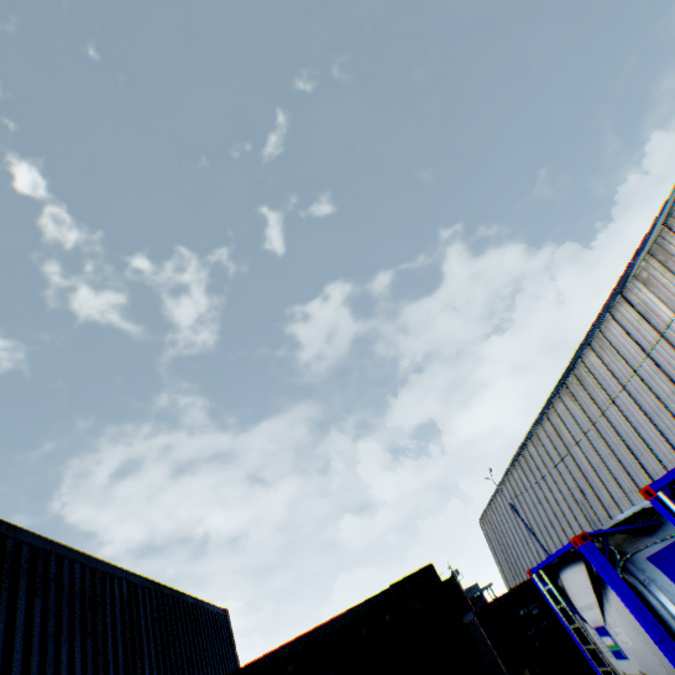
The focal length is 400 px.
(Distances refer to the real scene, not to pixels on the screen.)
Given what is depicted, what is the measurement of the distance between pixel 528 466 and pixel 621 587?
33.6 metres

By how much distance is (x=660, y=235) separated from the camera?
61.7ft

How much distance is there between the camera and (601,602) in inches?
273

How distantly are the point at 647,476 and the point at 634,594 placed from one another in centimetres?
2103

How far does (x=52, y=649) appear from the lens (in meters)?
4.97

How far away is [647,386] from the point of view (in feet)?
70.4

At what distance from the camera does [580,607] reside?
24.9ft

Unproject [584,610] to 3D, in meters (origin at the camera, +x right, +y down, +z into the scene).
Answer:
(4.46, 4.97, 7.46)

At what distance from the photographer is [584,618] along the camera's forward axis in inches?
298

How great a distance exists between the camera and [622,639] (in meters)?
6.68

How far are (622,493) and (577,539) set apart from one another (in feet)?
76.7

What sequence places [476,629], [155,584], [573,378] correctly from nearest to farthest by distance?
1. [155,584]
2. [476,629]
3. [573,378]

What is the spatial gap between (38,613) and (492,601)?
15.1m

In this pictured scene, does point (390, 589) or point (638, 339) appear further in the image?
point (638, 339)

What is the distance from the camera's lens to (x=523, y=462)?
37.3 metres

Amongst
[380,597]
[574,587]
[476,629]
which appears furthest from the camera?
[476,629]

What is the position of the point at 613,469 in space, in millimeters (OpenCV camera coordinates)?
(17019, 8167, 25449)

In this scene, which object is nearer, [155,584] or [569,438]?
[155,584]

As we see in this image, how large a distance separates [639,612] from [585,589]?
1.24 m

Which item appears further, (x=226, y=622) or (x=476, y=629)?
(x=476, y=629)

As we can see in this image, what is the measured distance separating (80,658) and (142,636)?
6.59ft

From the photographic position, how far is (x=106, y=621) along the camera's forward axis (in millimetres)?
6303

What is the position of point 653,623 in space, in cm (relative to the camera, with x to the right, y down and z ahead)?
(457, 417, 601)
